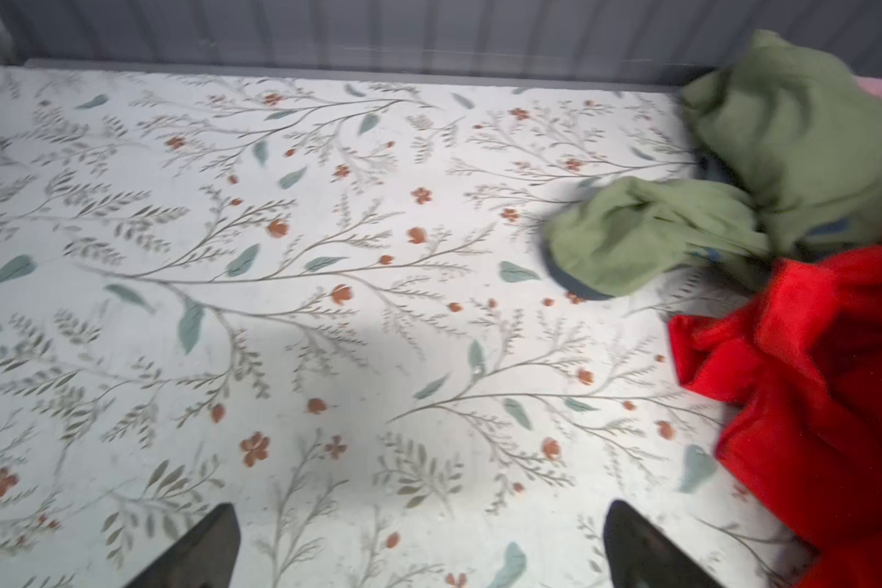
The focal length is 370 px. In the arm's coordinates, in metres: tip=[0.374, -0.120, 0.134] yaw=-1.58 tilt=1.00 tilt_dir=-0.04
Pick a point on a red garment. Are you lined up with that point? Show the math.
Red garment: pixel (826, 357)
Spot straight below the gripper: (403, 538)
Gap right in the picture ≈ 0.253 m
Gap up in the picture ≈ 0.087 m
Picture right, in the arm's axes = (cos(yaw), sin(yaw)) = (cos(-1.58), sin(-1.58)) = (-0.009, -1.000)
Picture up, in the arm's axes = (-sin(yaw), cos(yaw)) = (1.000, -0.009)
Move = gap right × picture right + gap up × picture up = 0.253 × (-0.009, -1.000) + 0.087 × (1.000, -0.009) = (0.085, -0.254) m
Target = tip + move = (0.374, -0.120) + (0.085, -0.254) = (0.459, -0.374) m
Distance to move = √(0.085² + (-0.254)²) = 0.268 m
Lined up (within 0.02 m)? 0.268 ≥ 0.02, so no
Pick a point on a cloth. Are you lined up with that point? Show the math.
Cloth: pixel (647, 227)
Spot straight below the gripper: (403, 538)
Gap right in the picture ≈ 0.166 m
Gap up in the picture ≈ 0.176 m
Picture right, in the arm's axes = (cos(yaw), sin(yaw)) = (cos(-1.58), sin(-1.58)) = (-0.009, -1.000)
Picture up, in the arm's axes = (-sin(yaw), cos(yaw)) = (1.000, -0.009)
Move = gap right × picture right + gap up × picture up = 0.166 × (-0.009, -1.000) + 0.176 × (1.000, -0.009) = (0.175, -0.168) m
Target = tip + move = (0.374, -0.120) + (0.175, -0.168) = (0.549, -0.288) m
Distance to move = √(0.175² + (-0.168)²) = 0.243 m
Lined up (within 0.02 m)? 0.243 ≥ 0.02, so no
